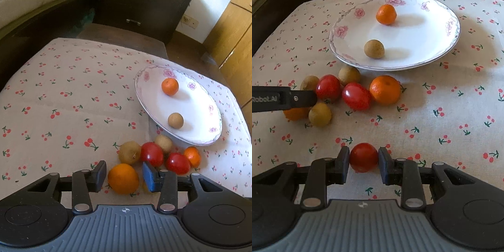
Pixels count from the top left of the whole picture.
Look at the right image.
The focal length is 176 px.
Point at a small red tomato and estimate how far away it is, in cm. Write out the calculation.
Position in the image: (364, 156)
Opposite edges: (363, 142), (363, 172)
Size in pixels = 172 - 142 = 30 px
Real size ≈ 2.4 cm
Distance = focal length · real size / size in pixels = 176 · 2.4 / 30 = 14.1 cm
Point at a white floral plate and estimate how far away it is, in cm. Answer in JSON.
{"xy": [426, 46], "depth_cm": 20.9}
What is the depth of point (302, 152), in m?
0.197
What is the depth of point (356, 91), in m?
0.185
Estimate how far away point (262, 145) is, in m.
0.217
